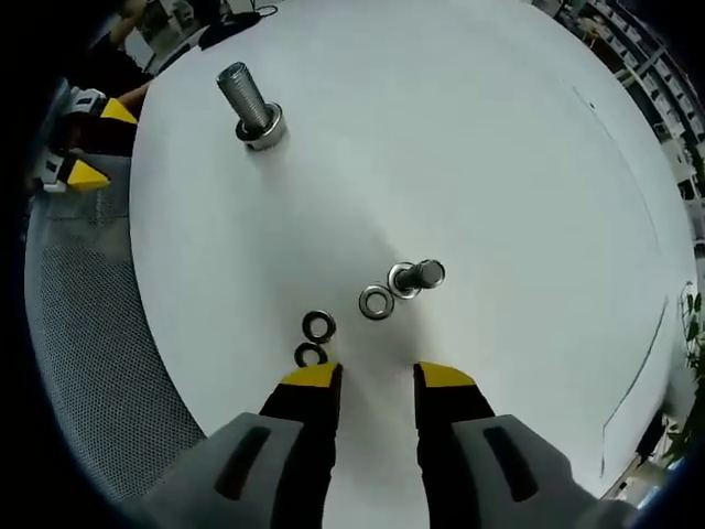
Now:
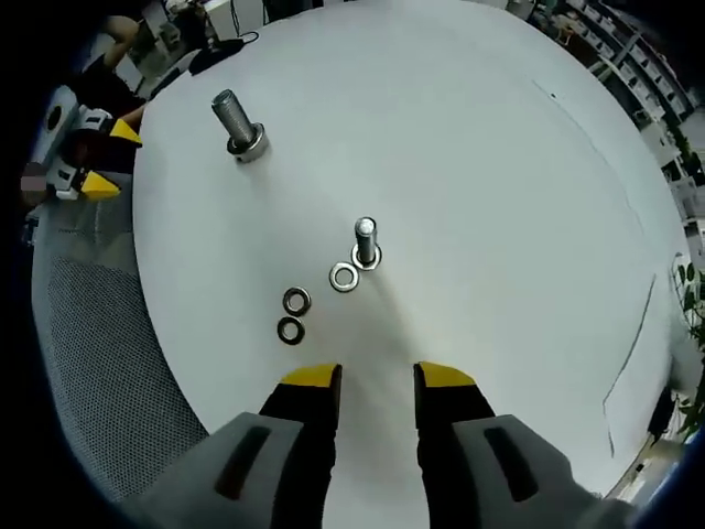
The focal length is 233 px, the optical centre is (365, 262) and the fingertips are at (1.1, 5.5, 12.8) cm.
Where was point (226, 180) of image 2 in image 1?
[235, 169]
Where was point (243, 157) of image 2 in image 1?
[256, 144]
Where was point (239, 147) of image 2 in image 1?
[251, 132]
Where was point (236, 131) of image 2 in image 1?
[248, 113]
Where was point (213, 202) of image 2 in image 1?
[217, 196]
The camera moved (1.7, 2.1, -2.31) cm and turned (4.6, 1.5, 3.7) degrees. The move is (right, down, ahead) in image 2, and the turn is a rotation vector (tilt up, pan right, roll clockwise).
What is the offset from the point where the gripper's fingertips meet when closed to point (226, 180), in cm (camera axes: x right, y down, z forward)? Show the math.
Same point in image 1: (235, 169)
Lens distortion: too large to triangulate
Estimated depth: about 16.7 cm
Right of the camera: about -12.1 cm
Down from the camera: about -7.2 cm
From the fingertips = (right, down, depth) - fingertips = (-12.1, -7.2, 16.7) - (1.1, 5.5, 12.8) = (-13.2, -12.7, 3.9) cm
Between the fingers? no
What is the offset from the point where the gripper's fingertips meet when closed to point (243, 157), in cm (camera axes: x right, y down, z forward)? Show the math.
Same point in image 1: (256, 144)
Lens distortion: too large to triangulate
Estimated depth: about 16.2 cm
Right of the camera: about -10.2 cm
Down from the camera: about -8.9 cm
From the fingertips = (right, down, depth) - fingertips = (-10.2, -8.9, 16.2) - (1.1, 5.5, 12.8) = (-11.3, -14.4, 3.4) cm
Between the fingers? no
